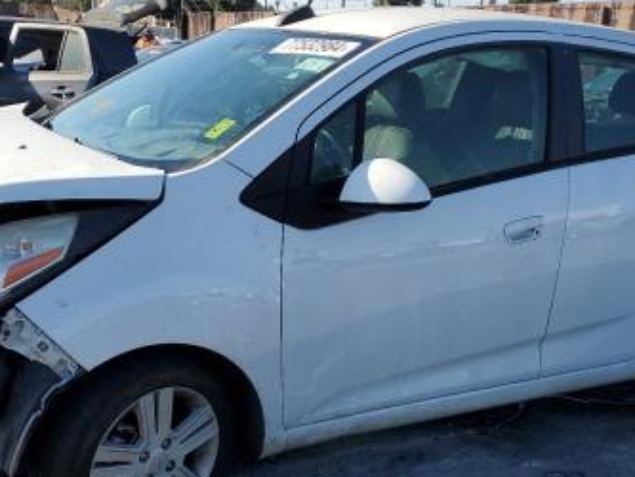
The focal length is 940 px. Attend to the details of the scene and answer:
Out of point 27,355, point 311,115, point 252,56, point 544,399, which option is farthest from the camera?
point 544,399

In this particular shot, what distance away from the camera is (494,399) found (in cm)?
375

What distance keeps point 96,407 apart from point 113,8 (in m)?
7.58

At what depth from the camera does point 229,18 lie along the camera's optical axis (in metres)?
35.3

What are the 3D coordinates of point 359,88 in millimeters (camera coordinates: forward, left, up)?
(3306, -144, 522)

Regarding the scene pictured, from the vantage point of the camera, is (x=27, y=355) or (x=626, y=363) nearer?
(x=27, y=355)

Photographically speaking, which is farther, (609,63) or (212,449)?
(609,63)

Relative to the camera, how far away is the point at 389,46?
11.2 ft

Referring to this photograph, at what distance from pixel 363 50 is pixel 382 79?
13 centimetres

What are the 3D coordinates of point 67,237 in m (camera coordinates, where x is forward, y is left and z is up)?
(2.83, 0.76, 0.00)

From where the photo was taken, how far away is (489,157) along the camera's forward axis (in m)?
3.61

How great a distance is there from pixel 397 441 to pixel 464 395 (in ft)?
1.82

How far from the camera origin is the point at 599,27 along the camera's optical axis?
13.6 ft

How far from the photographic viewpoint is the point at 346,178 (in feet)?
10.5

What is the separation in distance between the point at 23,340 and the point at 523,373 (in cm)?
203

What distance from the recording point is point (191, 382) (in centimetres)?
298

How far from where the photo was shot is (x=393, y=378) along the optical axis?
3.43 meters

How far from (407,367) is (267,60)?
4.26ft

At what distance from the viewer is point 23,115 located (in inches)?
164

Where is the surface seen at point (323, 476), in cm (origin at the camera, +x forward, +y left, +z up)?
(370, -2, -94)

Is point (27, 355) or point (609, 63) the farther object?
point (609, 63)

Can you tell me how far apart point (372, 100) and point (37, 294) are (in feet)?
4.47

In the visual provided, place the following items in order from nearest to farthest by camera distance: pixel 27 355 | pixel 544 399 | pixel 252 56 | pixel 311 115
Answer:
pixel 27 355 → pixel 311 115 → pixel 252 56 → pixel 544 399
